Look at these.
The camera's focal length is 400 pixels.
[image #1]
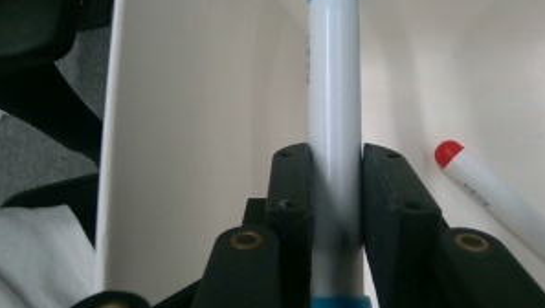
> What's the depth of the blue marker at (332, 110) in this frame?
~0.107 meters
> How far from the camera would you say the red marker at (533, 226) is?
~0.173 meters
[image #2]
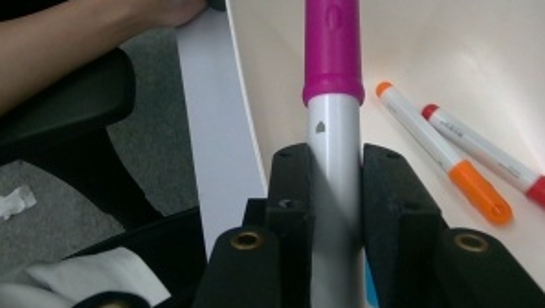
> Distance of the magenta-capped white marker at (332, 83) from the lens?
~0.110 meters
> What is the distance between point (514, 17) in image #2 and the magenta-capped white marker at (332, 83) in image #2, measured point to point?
~0.221 meters
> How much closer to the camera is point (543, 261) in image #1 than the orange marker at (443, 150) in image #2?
0.094 meters
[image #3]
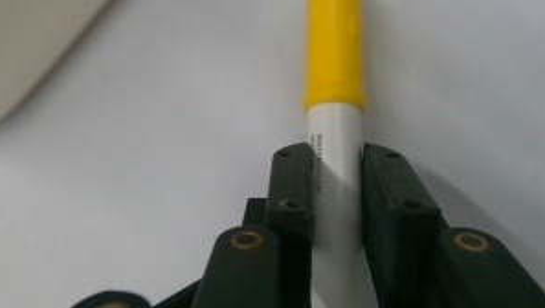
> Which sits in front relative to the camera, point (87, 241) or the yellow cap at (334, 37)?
The yellow cap at (334, 37)
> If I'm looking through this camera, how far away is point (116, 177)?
~0.141 meters
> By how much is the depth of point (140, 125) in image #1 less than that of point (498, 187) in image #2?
0.170 meters
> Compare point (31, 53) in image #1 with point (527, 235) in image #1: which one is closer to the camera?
Point (527, 235) in image #1
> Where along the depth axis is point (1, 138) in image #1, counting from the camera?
~1.143 meters
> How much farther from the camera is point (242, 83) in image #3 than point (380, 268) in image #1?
0.055 meters
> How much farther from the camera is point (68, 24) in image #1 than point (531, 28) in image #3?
0.154 meters
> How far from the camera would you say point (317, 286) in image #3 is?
~0.085 meters
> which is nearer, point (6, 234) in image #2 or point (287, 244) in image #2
Point (287, 244) in image #2
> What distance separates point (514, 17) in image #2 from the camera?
~0.258 meters
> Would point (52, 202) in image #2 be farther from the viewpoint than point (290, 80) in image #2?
Yes
